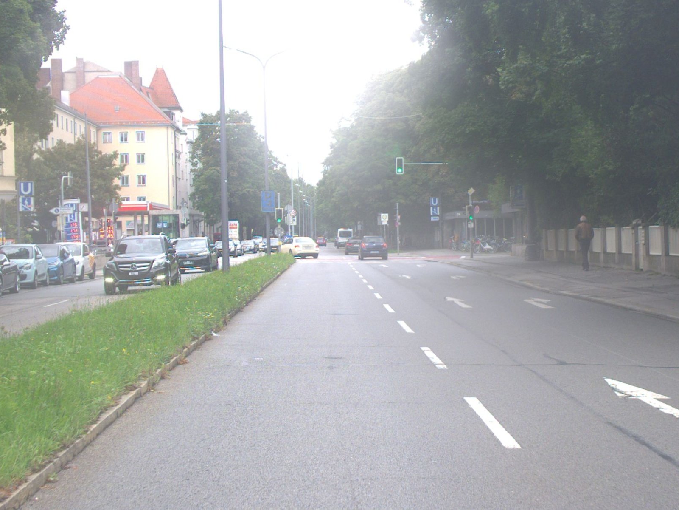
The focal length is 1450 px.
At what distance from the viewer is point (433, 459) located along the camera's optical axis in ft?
32.7

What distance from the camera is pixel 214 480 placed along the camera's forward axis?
9.03m

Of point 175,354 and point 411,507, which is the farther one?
point 175,354

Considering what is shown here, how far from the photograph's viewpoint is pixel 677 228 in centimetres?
4380

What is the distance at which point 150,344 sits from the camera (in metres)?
15.1

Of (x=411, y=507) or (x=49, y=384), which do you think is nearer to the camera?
(x=411, y=507)

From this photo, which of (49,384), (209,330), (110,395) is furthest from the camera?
(209,330)

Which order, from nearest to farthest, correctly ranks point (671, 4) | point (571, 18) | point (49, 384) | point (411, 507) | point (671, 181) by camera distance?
1. point (411, 507)
2. point (49, 384)
3. point (671, 4)
4. point (571, 18)
5. point (671, 181)

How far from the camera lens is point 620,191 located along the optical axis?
177 feet

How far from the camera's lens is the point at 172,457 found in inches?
397

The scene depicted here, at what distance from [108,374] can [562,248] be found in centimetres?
5588

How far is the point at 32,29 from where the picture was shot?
139ft

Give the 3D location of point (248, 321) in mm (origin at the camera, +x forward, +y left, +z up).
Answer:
(25357, 1589, -1161)

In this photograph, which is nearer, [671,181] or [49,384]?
[49,384]

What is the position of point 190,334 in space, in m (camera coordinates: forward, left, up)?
(17.98, 1.84, -0.98)

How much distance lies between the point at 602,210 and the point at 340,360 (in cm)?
4012

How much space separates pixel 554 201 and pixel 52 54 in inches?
1070

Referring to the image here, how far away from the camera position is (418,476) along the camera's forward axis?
929 centimetres

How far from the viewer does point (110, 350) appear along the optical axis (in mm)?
14572

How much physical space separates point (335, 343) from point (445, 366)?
3.76m

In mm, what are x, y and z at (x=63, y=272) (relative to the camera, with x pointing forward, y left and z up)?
(54009, 10231, -641)

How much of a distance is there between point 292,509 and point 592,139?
4271 centimetres

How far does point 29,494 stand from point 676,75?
2553 cm
